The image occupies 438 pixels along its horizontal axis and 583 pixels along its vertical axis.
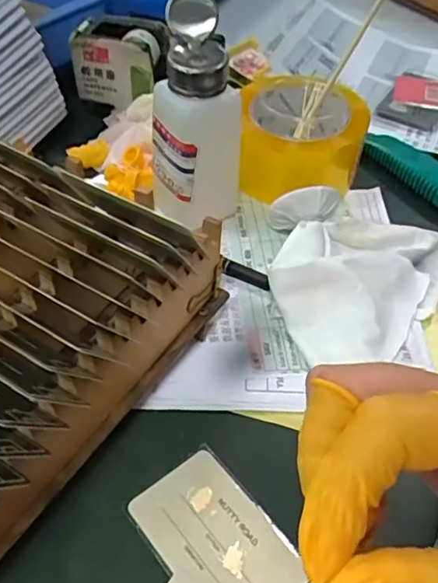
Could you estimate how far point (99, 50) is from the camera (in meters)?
0.479

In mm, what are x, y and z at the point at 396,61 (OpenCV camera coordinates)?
(192, -250, 622)

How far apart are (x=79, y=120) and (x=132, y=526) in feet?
1.269

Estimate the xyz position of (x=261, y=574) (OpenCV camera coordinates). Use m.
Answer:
(0.021, 0.137, 0.268)

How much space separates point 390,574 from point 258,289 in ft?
0.853

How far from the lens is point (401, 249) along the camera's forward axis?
0.411 meters

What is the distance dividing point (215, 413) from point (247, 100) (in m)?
0.249

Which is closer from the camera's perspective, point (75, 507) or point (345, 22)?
point (75, 507)

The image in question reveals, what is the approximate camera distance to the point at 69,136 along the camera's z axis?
525 millimetres

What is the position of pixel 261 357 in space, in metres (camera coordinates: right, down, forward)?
(0.027, 0.042, 0.355)

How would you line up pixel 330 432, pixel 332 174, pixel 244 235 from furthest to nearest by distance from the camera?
pixel 332 174 > pixel 244 235 > pixel 330 432

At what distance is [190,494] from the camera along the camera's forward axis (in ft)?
0.963

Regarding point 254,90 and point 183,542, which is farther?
point 254,90

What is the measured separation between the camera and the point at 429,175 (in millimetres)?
460

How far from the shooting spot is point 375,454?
0.152m

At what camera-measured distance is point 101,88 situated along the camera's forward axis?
1.663 ft

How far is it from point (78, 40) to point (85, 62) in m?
0.019

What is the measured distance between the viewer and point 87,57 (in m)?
0.489

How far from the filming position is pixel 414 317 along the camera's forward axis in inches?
14.95

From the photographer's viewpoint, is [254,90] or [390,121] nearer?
[254,90]

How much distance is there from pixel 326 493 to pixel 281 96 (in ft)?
1.266

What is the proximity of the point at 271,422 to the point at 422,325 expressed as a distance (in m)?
0.128

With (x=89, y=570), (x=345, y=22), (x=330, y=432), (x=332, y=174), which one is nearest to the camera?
(x=330, y=432)
